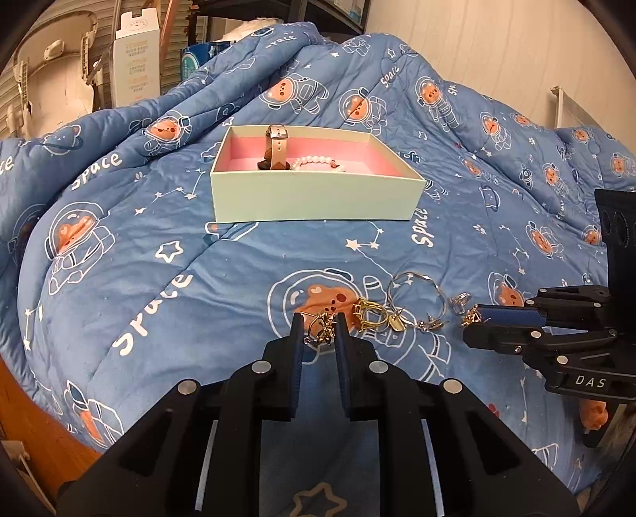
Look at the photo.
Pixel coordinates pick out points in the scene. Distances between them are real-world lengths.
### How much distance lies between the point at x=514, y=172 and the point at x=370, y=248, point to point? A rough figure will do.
54cm

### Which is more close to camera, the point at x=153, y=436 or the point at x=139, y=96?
the point at x=153, y=436

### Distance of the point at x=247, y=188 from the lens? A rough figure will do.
18cm

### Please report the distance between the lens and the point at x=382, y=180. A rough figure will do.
21cm

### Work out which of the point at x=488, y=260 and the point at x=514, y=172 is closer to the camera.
the point at x=488, y=260

